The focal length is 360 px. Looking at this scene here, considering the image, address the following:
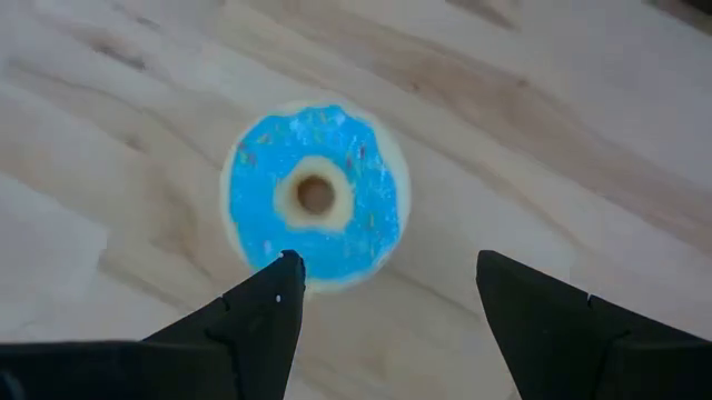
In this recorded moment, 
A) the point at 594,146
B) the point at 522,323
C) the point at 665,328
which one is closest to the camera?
the point at 665,328

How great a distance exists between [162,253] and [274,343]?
0.427 feet

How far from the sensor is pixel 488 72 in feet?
0.559

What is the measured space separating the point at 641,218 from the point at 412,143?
11.5 centimetres

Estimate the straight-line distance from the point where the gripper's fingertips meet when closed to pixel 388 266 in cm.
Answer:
6.9

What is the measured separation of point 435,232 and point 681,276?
0.389 feet

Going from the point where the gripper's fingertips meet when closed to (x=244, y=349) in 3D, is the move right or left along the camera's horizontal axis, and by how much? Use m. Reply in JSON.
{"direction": "left", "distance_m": 0.030}

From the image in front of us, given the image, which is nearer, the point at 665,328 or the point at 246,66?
the point at 665,328

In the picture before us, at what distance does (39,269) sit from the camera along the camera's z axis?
0.185m

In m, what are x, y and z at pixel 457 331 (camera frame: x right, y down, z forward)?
(0.050, 0.063, 0.177)

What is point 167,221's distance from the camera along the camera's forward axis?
18.1 centimetres

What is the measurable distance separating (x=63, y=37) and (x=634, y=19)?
275 millimetres

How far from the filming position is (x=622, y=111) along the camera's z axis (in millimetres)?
168

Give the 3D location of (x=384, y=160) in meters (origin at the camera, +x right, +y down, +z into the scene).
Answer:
(0.011, -0.017, 0.146)

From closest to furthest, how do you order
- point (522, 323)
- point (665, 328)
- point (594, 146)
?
point (665, 328), point (522, 323), point (594, 146)

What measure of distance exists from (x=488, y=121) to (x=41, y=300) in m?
0.243

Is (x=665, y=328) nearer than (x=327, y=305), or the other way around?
(x=665, y=328)

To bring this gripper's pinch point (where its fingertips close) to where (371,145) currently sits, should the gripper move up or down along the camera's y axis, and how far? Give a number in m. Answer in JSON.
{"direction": "up", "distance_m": 0.042}

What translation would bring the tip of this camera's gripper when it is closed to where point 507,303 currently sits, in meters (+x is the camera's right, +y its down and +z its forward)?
(0.027, 0.006, -0.021)

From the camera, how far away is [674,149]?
168 millimetres

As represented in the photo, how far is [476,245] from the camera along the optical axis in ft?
0.573

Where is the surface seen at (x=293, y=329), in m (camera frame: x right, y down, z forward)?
(-0.016, 0.032, 0.091)

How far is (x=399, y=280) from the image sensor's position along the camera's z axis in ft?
0.581

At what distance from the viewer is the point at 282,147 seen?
14.7 cm

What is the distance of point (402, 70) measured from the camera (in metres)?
0.172

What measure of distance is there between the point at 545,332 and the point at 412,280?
0.104 m
